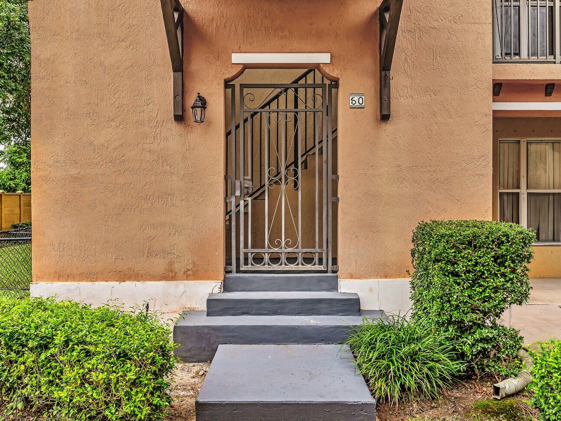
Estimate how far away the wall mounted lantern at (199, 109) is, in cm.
497.7
